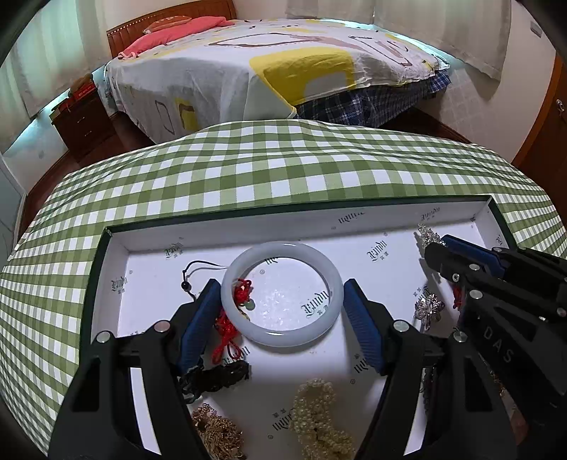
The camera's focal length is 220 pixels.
[INFO] shallower of pixel (445, 189) and pixel (335, 271): Pixel (335, 271).
[INFO] farther target (pixel (214, 154), pixel (293, 223)): Pixel (214, 154).
[INFO] nearer the camera, pixel (320, 159) or pixel (177, 108): Pixel (320, 159).
